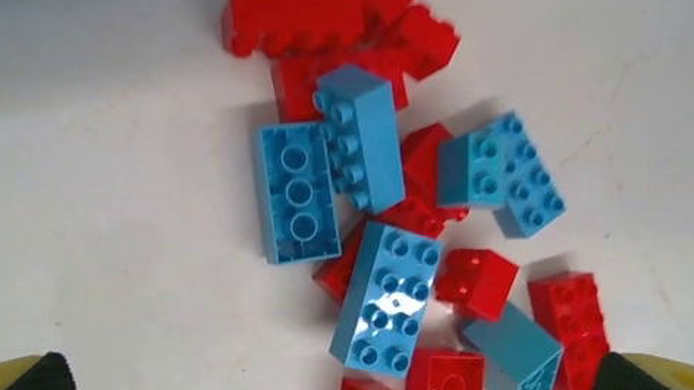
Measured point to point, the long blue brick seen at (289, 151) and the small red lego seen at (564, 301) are 17 cm apart.
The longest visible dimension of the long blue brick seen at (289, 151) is 6 cm.
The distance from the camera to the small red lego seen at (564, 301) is 31 cm.
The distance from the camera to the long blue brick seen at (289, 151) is 28 cm.
